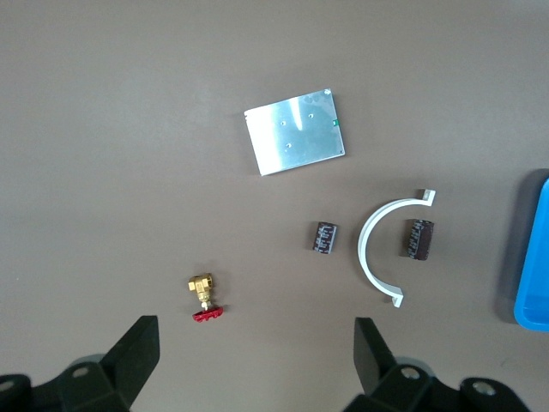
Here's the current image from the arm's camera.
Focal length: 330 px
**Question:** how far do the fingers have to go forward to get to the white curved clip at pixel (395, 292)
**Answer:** Approximately 37.3 cm.

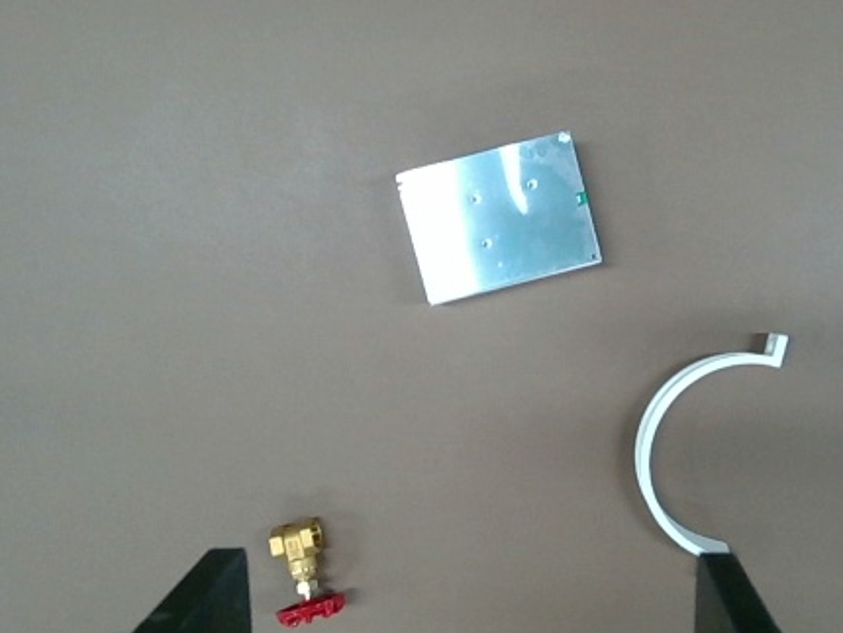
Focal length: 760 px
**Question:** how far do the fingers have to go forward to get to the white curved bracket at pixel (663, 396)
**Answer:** Approximately 41.5 cm.

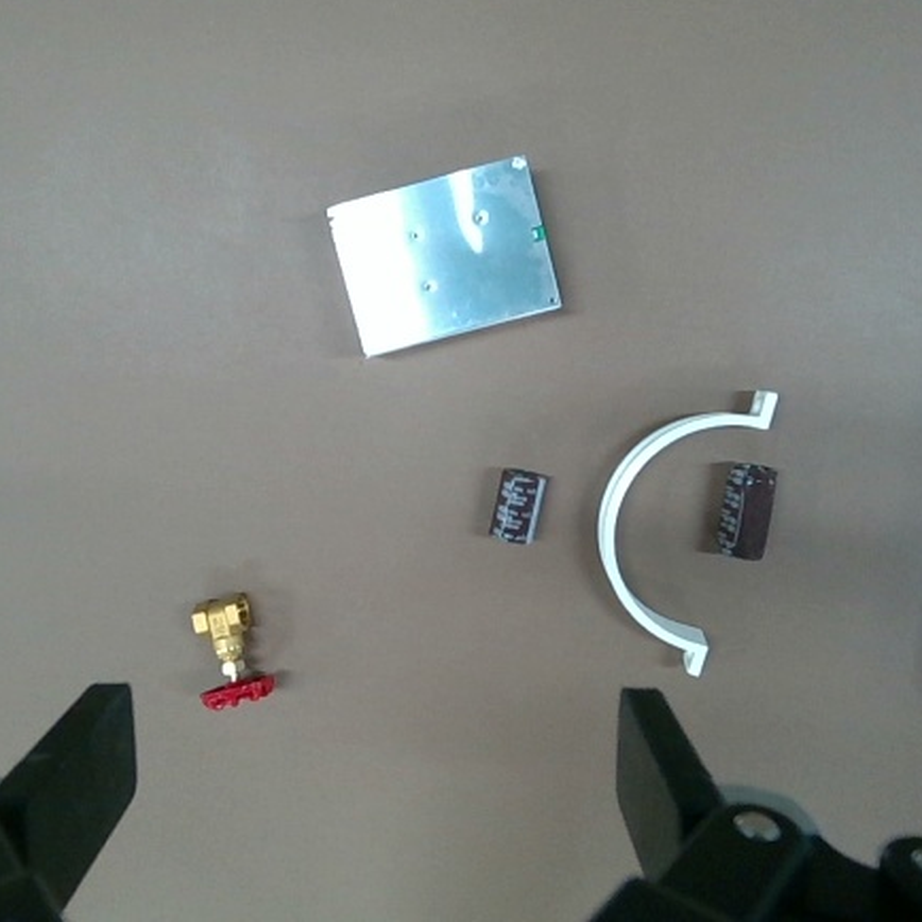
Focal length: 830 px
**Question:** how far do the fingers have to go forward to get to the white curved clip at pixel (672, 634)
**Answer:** Approximately 38.5 cm.

